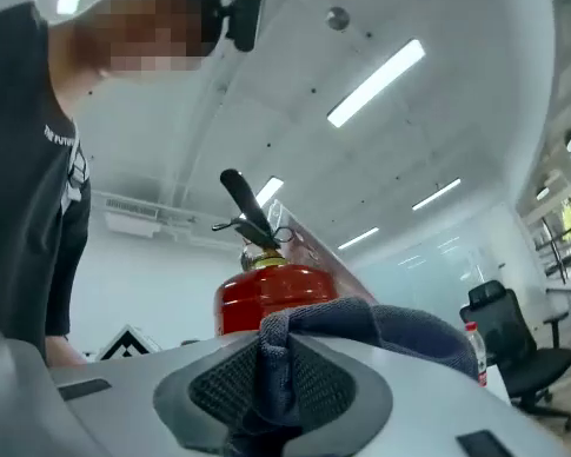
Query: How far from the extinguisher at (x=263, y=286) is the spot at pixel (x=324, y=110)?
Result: ~2.93 m
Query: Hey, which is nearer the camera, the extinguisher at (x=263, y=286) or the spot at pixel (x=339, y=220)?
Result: the extinguisher at (x=263, y=286)
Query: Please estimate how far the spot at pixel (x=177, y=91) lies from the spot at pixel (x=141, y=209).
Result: ~1.97 m
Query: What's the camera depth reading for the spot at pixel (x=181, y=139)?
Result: ~2.16 m
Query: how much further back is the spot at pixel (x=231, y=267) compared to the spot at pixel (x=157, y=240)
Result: ~0.77 m
